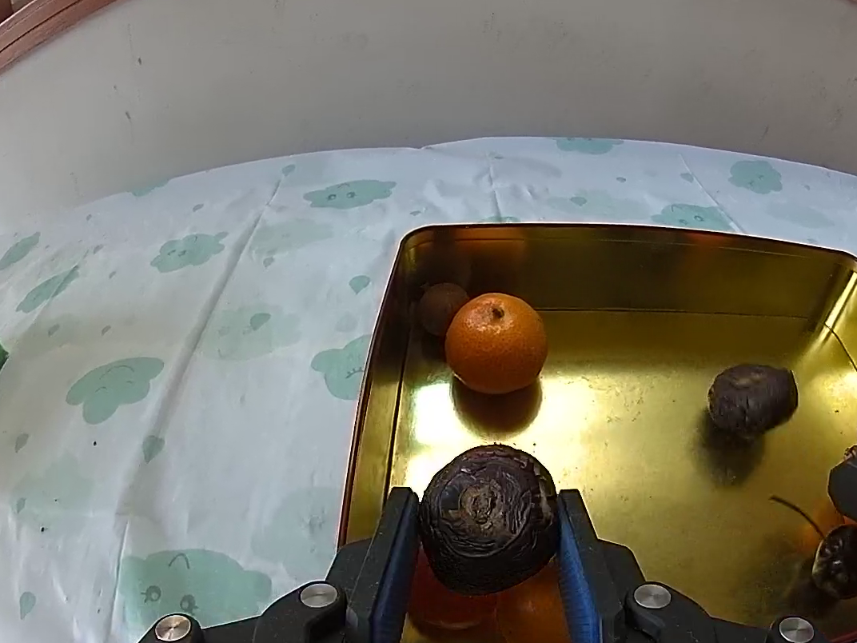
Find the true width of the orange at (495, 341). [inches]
1.6 inches
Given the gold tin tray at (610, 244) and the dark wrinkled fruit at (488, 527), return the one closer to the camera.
The dark wrinkled fruit
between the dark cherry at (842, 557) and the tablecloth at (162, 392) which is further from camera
The tablecloth
